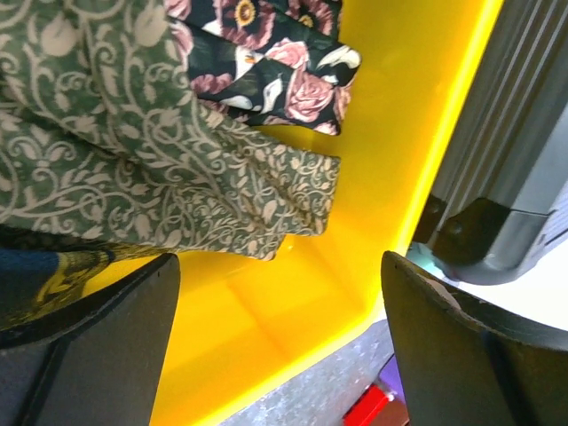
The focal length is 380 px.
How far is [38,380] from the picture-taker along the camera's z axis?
0.205 ft

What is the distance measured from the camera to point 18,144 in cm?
7.4

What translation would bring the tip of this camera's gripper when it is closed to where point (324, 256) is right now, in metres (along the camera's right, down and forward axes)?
(0.023, 0.004, 0.049)

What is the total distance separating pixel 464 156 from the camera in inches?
6.49

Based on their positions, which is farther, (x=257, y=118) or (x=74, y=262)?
(x=257, y=118)

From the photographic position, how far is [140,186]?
0.10m

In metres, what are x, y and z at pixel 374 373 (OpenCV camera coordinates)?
(0.116, 0.203, 0.485)

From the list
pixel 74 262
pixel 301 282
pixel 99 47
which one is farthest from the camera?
pixel 301 282

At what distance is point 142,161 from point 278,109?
6.3 cm

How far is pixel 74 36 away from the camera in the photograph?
72mm

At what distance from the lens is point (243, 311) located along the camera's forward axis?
0.581ft

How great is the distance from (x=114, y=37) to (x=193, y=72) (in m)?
0.04

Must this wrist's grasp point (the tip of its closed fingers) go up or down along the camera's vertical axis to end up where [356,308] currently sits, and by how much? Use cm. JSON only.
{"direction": "down", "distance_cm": 2.9}

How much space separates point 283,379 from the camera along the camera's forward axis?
0.16m

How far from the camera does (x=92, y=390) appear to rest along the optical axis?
0.263 feet

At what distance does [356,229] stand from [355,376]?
0.32 metres

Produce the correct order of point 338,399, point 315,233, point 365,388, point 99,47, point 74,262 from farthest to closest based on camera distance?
point 365,388, point 338,399, point 315,233, point 74,262, point 99,47

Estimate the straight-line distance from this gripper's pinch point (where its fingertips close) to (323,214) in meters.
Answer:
0.03

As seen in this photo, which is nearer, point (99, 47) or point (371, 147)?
point (99, 47)

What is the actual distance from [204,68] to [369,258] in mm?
115

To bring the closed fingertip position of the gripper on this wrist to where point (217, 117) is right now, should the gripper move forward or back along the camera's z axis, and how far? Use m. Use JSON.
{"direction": "back", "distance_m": 0.030}

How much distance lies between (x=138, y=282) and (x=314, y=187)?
7.9 centimetres

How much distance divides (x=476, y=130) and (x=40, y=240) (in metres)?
0.16

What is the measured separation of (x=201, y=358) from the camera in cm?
15.4

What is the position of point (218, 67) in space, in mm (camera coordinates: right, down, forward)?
(-19, -42, 110)

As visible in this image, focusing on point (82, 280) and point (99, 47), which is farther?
point (82, 280)

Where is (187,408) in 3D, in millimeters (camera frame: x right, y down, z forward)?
(-35, 71, 138)
